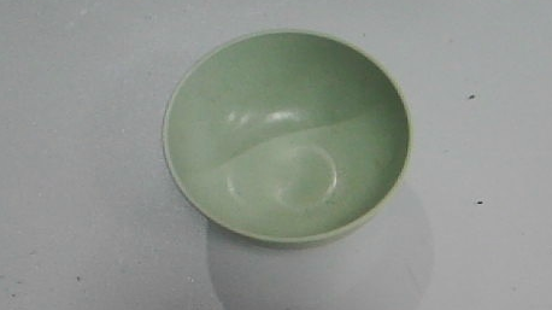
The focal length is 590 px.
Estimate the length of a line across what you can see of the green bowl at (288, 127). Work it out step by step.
Real size ≈ 13.4 cm
Opposite edges: (164, 138), (409, 138)
Apparent size = 409 - 164 = 245 px
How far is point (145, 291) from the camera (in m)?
0.340
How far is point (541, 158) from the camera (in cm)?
39.4
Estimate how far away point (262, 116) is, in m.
0.391
